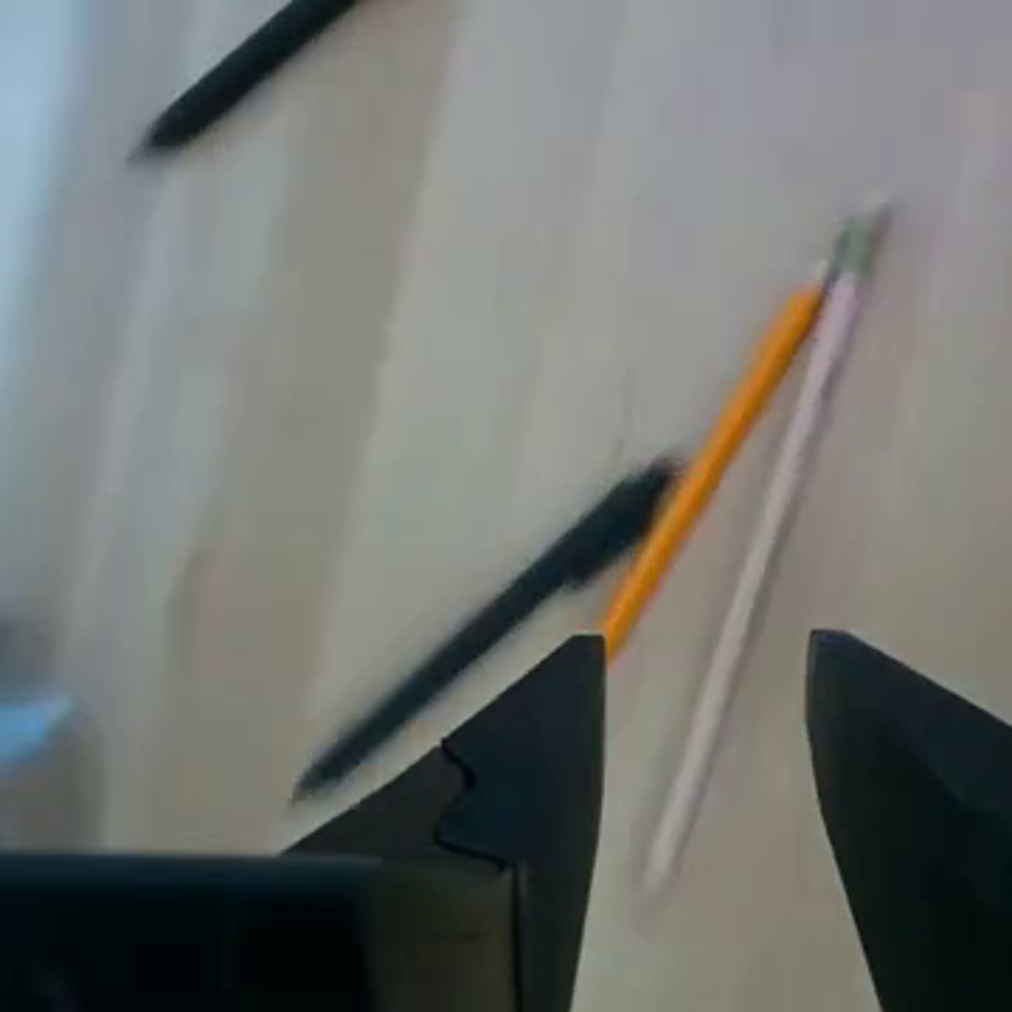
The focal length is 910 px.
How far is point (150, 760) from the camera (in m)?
0.282
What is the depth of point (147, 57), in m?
0.297
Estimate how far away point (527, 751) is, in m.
0.073
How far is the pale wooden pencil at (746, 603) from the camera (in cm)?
23.0
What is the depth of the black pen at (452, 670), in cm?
26.4
